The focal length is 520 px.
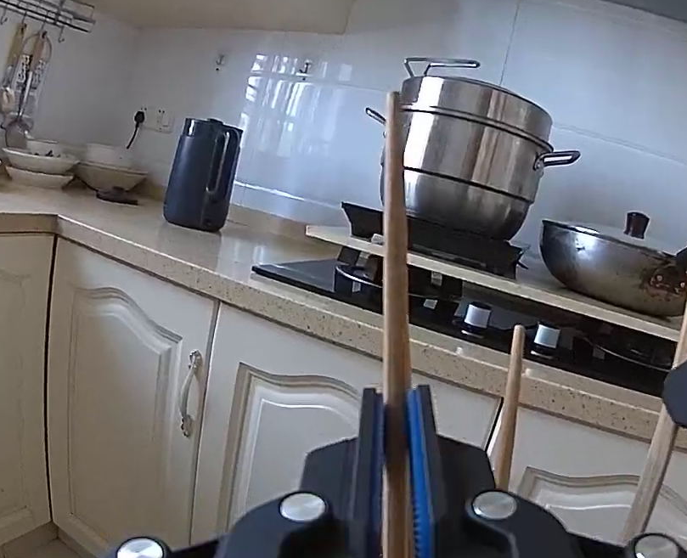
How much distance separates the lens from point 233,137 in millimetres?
1052

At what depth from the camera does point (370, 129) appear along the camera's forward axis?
123.7cm

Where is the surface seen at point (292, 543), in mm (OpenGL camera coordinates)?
(-9, -41, -74)

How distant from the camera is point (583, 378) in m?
0.587

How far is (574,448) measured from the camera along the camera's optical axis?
546 millimetres

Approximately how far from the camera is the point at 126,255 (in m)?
0.788

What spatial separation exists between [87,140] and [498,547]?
66.69 inches

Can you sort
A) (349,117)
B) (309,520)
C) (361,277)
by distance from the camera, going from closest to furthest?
1. (309,520)
2. (361,277)
3. (349,117)

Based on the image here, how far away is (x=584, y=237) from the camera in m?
0.703

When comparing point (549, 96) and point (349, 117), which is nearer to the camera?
point (549, 96)

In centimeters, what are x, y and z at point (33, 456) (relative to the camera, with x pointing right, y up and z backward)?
(-66.3, -37.2, -91.8)

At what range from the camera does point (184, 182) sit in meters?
1.045

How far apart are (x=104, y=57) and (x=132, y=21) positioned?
0.457 feet

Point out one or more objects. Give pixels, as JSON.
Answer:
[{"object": "stove", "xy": [454, 290]}]

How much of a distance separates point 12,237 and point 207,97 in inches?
32.07

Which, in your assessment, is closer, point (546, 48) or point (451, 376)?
point (451, 376)

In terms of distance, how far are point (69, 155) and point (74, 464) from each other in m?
0.815

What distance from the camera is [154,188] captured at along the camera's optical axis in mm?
1512
